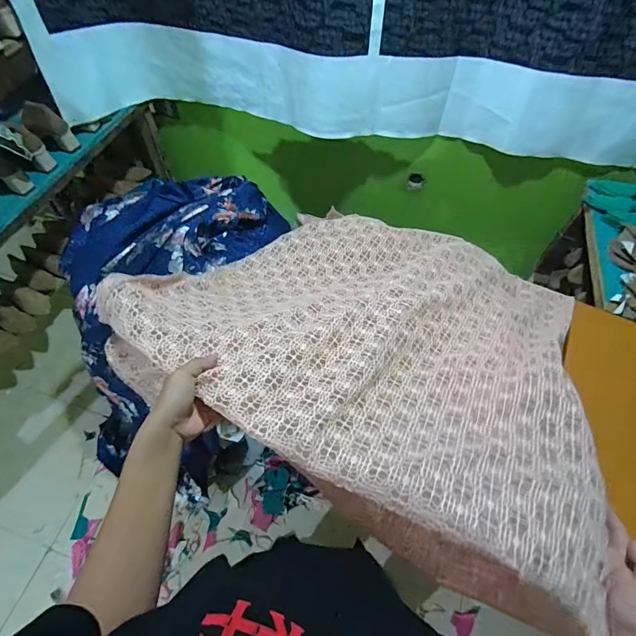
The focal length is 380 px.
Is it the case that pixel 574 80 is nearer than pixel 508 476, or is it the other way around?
pixel 508 476

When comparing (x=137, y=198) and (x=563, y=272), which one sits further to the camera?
(x=563, y=272)

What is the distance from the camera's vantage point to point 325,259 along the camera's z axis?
74.1cm

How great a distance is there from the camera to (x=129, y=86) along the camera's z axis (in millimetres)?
1224

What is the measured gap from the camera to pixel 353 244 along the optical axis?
75.4 cm

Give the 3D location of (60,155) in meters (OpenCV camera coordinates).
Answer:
(-0.771, -0.486, 1.156)

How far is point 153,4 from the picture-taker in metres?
1.130

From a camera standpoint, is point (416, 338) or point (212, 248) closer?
point (416, 338)

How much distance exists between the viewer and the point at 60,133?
1.133 metres

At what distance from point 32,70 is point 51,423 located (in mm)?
1142

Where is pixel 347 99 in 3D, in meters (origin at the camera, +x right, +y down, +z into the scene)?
(0.091, -0.672, 1.180)

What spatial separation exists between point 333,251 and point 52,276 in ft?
3.958

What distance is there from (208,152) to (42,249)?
763 mm

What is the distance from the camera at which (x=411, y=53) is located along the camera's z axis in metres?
1.025

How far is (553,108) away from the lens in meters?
1.059

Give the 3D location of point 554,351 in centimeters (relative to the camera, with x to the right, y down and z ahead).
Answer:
(33.2, 4.7, 53.5)

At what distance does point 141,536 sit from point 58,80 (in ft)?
4.299

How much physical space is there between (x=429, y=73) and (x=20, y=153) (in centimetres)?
113.5

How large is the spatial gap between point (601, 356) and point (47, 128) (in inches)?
59.03

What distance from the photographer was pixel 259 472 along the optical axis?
128.0 centimetres

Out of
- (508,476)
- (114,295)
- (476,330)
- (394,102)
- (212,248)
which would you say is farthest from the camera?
(394,102)

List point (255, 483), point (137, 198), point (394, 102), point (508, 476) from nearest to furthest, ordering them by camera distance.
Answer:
point (508, 476) → point (137, 198) → point (394, 102) → point (255, 483)

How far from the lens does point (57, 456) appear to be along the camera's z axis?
129.9 centimetres
